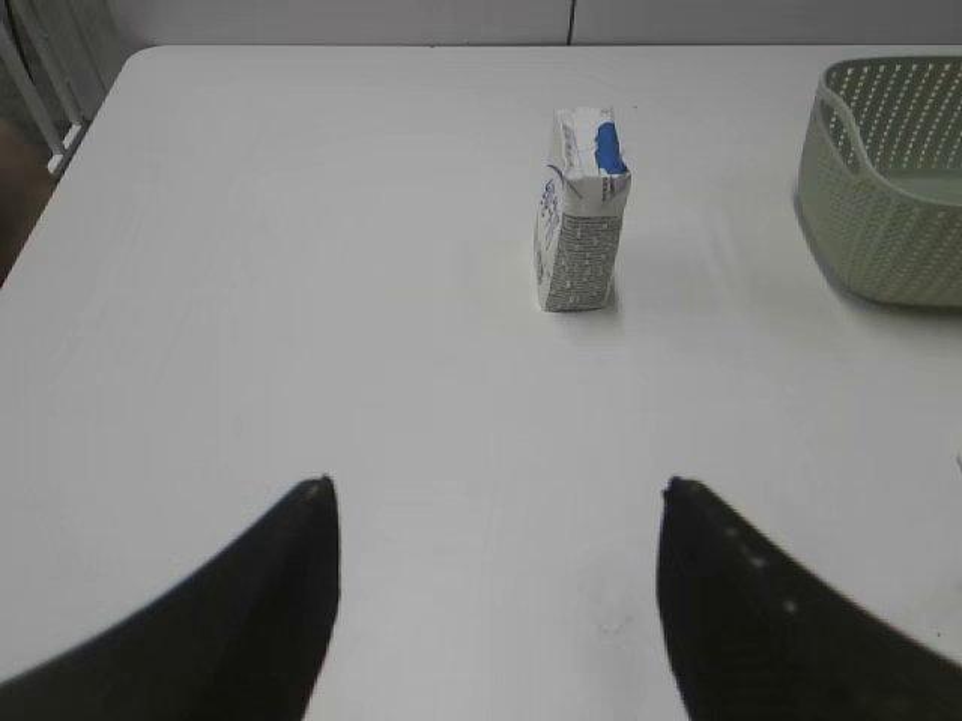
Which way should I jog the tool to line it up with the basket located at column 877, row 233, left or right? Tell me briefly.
Hmm, right.
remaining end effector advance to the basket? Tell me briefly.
0.323 meters in the pointing direction.
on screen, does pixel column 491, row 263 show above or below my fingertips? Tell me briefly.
Pixel column 491, row 263 appears above the fingertips in the frame.
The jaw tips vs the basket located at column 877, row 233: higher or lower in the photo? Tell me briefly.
In the photo, the jaw tips appear lower than the basket located at column 877, row 233.
